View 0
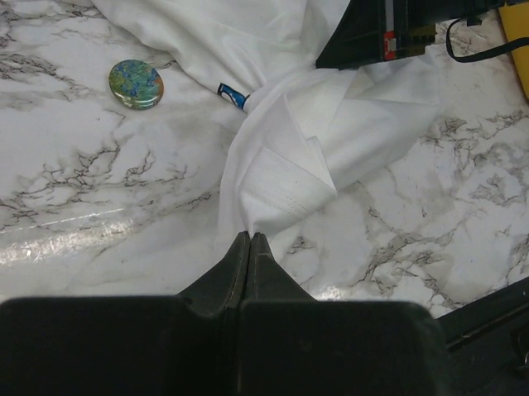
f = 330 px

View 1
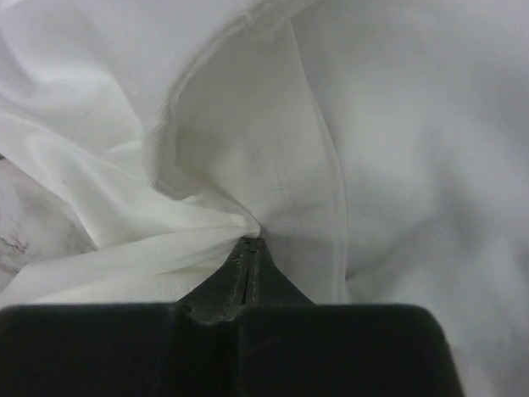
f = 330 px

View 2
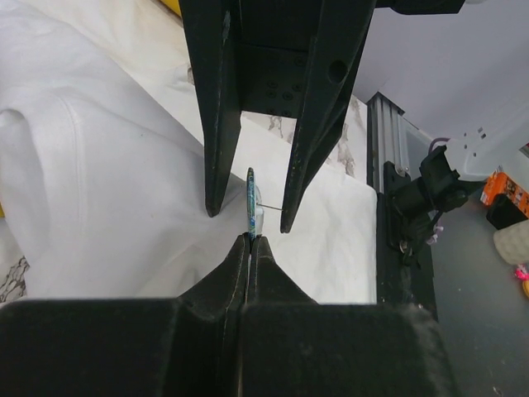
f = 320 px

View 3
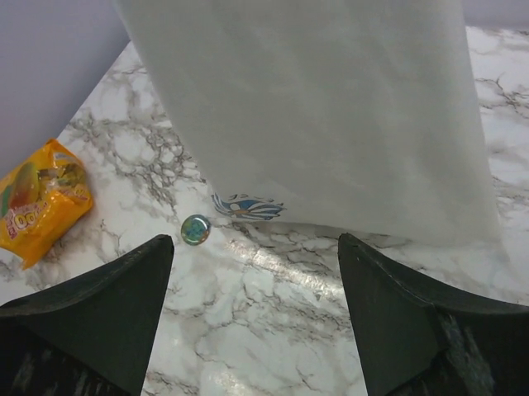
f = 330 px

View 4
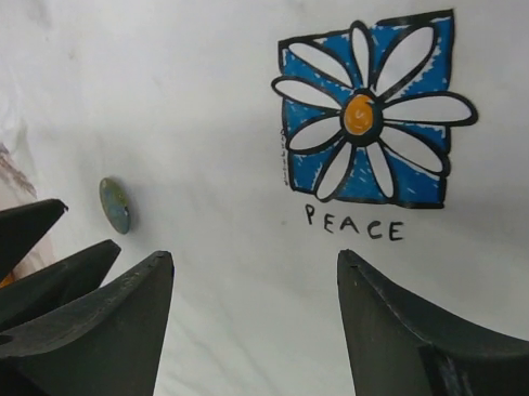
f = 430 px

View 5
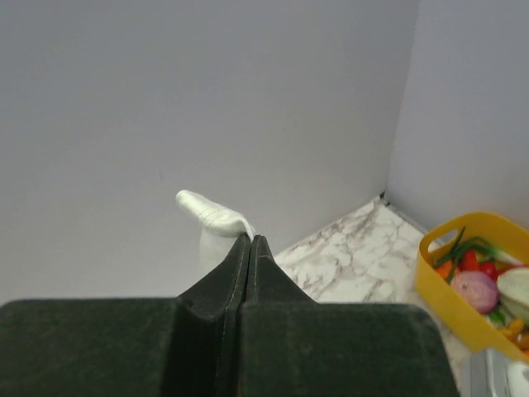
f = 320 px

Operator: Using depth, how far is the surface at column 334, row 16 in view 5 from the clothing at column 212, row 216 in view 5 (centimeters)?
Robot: 47.5 centimetres.
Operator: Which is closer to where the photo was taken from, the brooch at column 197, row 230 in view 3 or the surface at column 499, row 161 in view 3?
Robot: The surface at column 499, row 161 in view 3.
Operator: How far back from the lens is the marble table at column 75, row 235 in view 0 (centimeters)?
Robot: 23.8 centimetres.
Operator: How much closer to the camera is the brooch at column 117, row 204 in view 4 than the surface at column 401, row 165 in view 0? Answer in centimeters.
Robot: 5.8 centimetres.
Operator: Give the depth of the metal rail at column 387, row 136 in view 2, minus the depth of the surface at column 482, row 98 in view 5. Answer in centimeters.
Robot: 13.8 centimetres.
